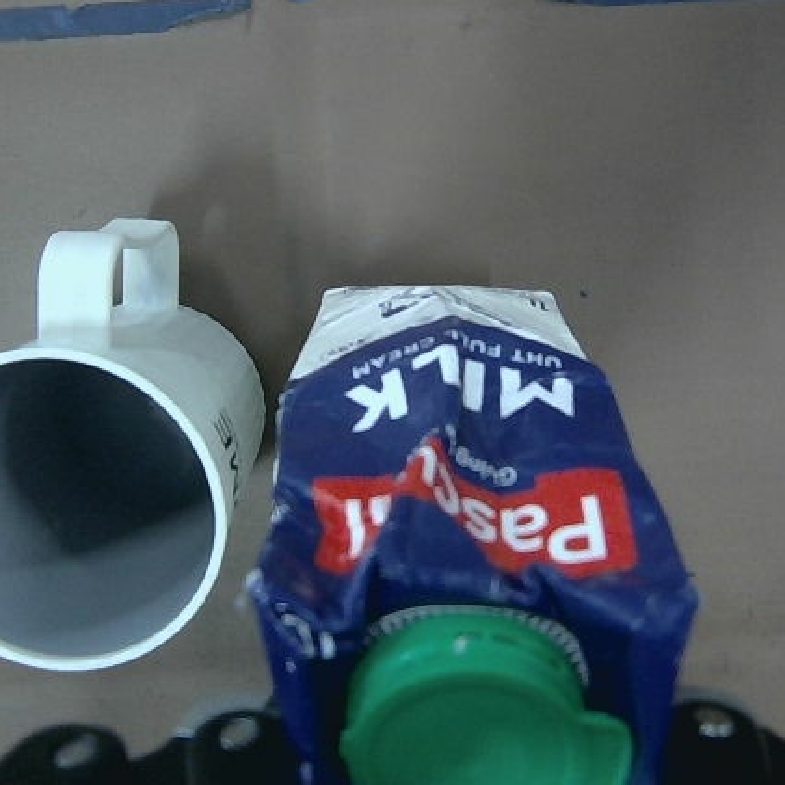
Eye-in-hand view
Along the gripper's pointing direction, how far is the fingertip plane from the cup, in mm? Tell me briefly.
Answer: Still 118 mm.
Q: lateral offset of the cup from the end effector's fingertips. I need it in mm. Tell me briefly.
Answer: Around 116 mm to the left.
